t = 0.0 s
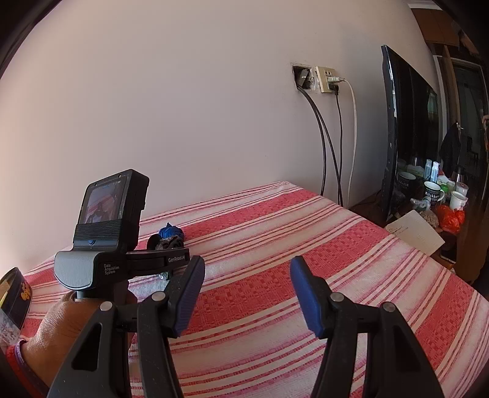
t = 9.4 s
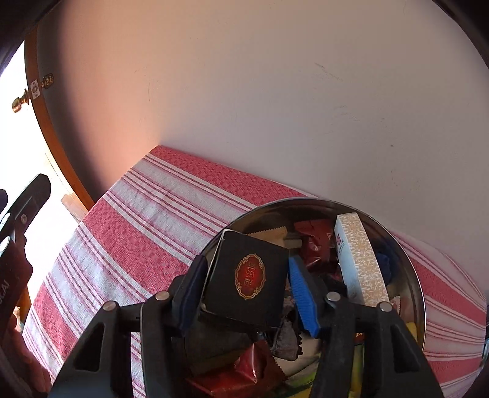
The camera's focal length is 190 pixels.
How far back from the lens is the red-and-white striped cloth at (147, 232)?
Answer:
The red-and-white striped cloth at (147, 232) sits about 21.1 centimeters away.
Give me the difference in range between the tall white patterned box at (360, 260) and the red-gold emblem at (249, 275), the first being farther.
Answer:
Estimated 3.8 centimeters.
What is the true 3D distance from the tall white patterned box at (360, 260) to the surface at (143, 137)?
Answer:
37.7 centimeters
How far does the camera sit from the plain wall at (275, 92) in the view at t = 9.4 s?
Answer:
That's 17.2 centimeters.
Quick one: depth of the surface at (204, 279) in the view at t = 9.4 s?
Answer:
That's 9.6 centimeters.
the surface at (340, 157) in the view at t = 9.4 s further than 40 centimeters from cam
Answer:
No.
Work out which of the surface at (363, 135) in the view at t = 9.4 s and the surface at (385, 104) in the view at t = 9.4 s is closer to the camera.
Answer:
Should be the surface at (385, 104) in the view at t = 9.4 s.
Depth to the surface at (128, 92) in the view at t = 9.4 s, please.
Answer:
Its depth is about 22.5 centimeters.
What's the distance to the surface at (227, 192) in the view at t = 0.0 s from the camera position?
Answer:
43.2 centimeters, roughly.
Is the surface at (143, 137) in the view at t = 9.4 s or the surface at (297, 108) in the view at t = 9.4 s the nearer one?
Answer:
The surface at (297, 108) in the view at t = 9.4 s is nearer.
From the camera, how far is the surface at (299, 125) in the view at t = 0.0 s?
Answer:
That's 44.4 centimeters.
